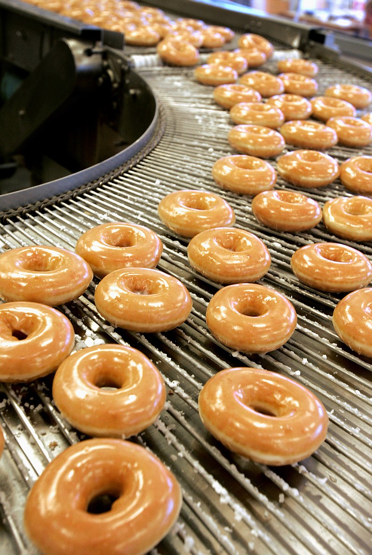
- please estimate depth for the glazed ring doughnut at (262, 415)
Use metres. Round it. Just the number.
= 0.48
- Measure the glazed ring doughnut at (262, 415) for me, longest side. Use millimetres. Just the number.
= 90
